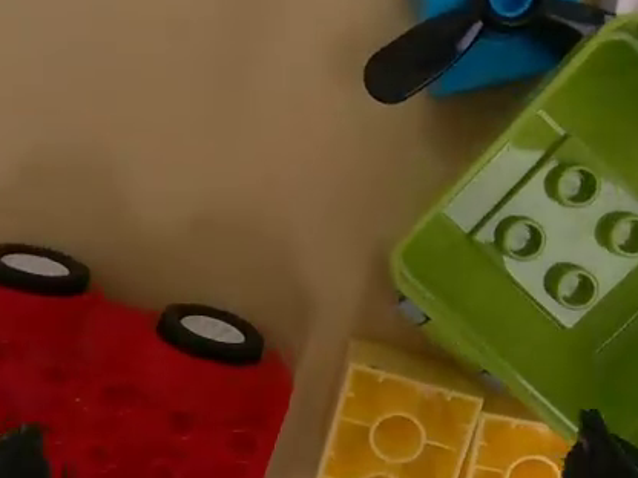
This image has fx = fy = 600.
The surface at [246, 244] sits 16.2 cm from the camera.
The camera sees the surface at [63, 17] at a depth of 15.7 cm.
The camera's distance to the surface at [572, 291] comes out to 13.7 cm.
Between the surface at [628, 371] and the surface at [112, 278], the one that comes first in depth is the surface at [628, 371].
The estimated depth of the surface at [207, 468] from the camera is 13.9 cm.
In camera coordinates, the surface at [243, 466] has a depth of 13.9 cm.
